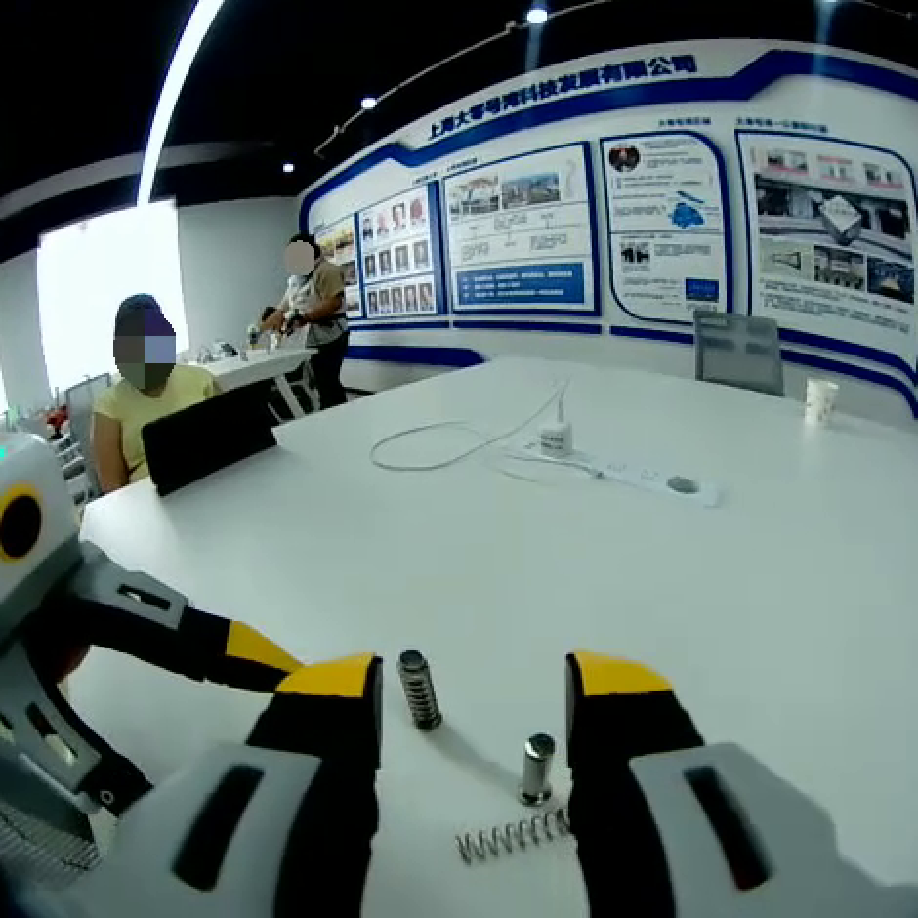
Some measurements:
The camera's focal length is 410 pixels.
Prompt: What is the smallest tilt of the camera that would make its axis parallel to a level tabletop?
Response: 23°.

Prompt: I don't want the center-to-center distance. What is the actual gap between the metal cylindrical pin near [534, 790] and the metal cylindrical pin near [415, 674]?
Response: 61 mm.

